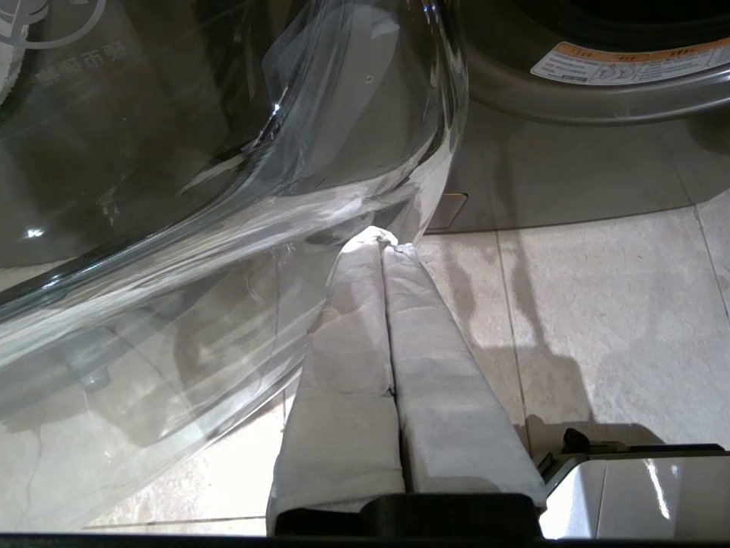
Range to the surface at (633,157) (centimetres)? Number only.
61
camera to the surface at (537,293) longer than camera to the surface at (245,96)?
Yes
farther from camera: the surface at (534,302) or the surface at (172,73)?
surface at (534,302)
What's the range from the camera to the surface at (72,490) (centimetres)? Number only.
66
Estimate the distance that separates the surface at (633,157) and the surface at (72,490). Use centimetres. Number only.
86
